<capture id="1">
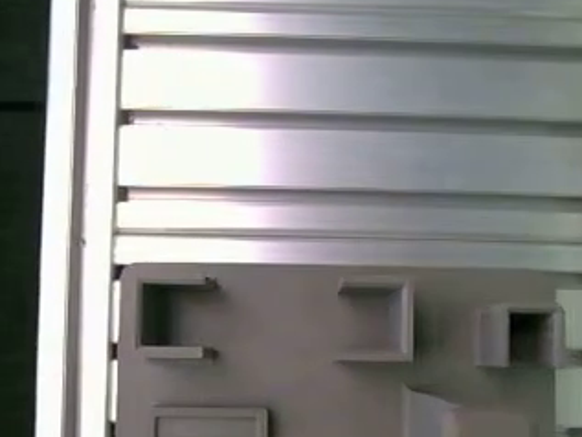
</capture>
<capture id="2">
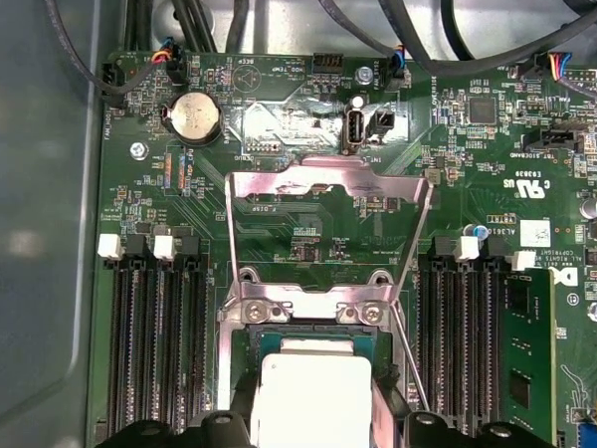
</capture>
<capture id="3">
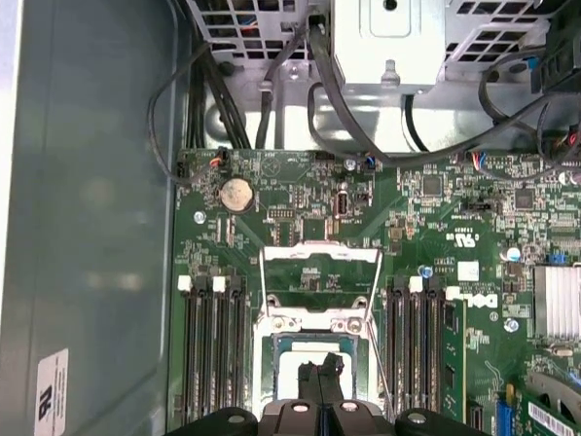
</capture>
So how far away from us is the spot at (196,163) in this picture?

Roughly 251mm.

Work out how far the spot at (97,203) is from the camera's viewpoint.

Roughly 160mm.

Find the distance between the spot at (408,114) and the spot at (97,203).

Roughly 193mm.

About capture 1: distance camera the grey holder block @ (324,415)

Roughly 352mm.

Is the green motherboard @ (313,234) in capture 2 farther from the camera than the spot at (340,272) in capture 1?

Nope.

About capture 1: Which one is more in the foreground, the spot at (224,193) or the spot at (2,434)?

The spot at (224,193).

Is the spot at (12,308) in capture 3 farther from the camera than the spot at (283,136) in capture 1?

Nope.

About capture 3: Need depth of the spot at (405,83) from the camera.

Roughly 167mm.

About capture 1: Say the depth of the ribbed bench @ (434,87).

Roughly 387mm.

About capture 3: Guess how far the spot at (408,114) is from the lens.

Roughly 253mm.

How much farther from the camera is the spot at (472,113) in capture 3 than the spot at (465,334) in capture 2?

99mm.

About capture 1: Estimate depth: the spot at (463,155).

Roughly 380mm.

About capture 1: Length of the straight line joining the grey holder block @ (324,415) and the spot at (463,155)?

Roughly 152mm.

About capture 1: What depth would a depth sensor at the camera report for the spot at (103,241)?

Roughly 375mm.

